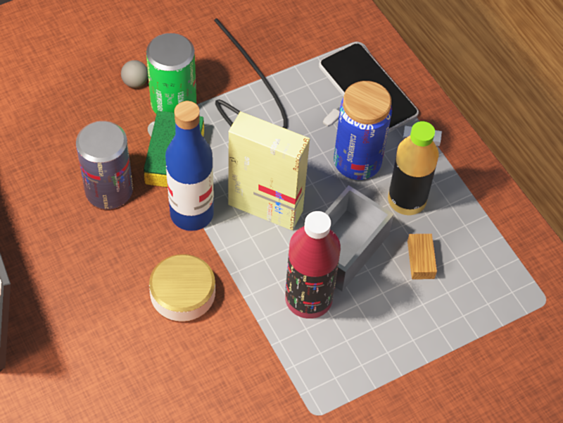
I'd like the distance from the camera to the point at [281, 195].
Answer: 158 centimeters
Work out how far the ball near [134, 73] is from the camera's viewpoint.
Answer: 173 centimeters
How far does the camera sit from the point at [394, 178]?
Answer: 162 centimeters
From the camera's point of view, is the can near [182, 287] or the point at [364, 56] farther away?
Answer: The point at [364, 56]
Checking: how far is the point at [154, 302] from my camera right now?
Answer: 155 centimeters
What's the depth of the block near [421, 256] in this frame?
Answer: 160 centimeters
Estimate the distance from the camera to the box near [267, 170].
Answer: 155 centimeters
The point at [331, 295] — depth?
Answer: 155 centimeters
